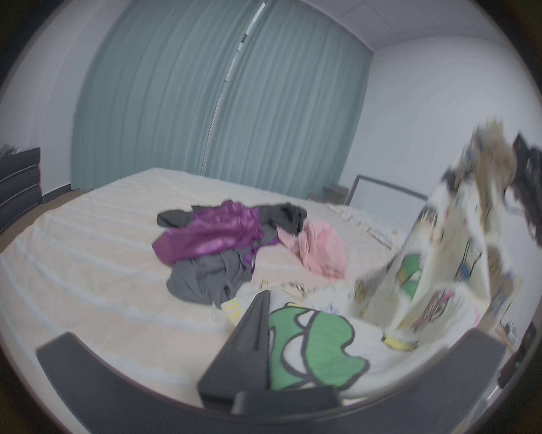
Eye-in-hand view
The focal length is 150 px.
- Is distance camera to the point at (x=325, y=108) smaller than 57 centimetres?
a: No b: Yes
- a
- Estimate the camera's range to the point at (x=159, y=246).
a: 10.8 centimetres b: 4.9 centimetres c: 23.5 centimetres d: 51.1 centimetres
- c
- What's the depth to the point at (x=288, y=253)?
a: 24.3 centimetres b: 73.2 centimetres c: 42.2 centimetres
- c
- Let me know the depth of the point at (x=191, y=190).
a: 114.5 centimetres b: 39.7 centimetres c: 67.4 centimetres
- c
- The point at (x=191, y=190) from the point at (x=159, y=246), distance?
a: 51.1 centimetres b: 20.1 centimetres c: 81.6 centimetres d: 32.0 centimetres
- a
- I want the one farther from the camera, the point at (x=162, y=331) or the point at (x=241, y=124).
a: the point at (x=162, y=331) b: the point at (x=241, y=124)
- b
- what is distance of the point at (x=386, y=123) to the camera
a: 533.2 centimetres b: 250.2 centimetres c: 55.1 centimetres d: 117.4 centimetres
- d
